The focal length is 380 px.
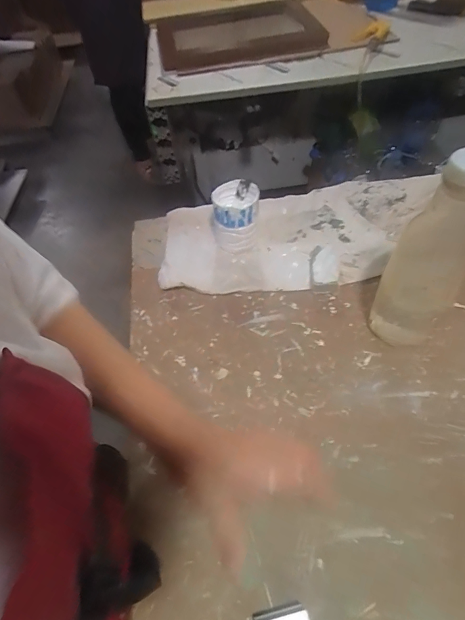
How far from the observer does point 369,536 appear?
34.3 centimetres

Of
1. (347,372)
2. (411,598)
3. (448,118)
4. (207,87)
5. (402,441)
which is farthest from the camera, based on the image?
(448,118)

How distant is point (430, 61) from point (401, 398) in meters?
1.048

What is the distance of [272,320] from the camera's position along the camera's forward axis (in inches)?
19.61

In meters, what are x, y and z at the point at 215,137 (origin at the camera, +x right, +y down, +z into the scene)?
(-0.075, -0.741, 1.629)

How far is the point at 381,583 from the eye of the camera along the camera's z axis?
32.2 centimetres

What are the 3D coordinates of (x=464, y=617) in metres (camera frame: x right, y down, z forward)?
(0.187, 0.248, 0.306)

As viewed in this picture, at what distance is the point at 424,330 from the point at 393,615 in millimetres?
288

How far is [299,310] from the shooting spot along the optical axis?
50.8 centimetres

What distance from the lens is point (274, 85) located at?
1.083m

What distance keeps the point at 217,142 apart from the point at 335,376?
1438 millimetres

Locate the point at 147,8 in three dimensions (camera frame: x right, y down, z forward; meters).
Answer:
(-0.378, -1.337, 1.682)

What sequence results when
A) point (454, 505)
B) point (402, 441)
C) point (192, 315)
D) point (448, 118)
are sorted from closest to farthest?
point (454, 505) → point (402, 441) → point (192, 315) → point (448, 118)

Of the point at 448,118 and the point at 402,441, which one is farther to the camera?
the point at 448,118

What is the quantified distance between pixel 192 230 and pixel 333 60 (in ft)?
2.960

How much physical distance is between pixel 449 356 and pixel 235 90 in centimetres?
97.3

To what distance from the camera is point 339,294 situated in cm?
51.0

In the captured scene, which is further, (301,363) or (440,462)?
(301,363)

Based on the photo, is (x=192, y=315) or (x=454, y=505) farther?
(x=192, y=315)

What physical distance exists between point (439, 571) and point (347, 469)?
0.344ft

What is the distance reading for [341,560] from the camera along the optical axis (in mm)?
335

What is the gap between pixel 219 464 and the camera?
308mm

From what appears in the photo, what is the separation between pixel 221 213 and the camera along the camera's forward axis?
535 millimetres
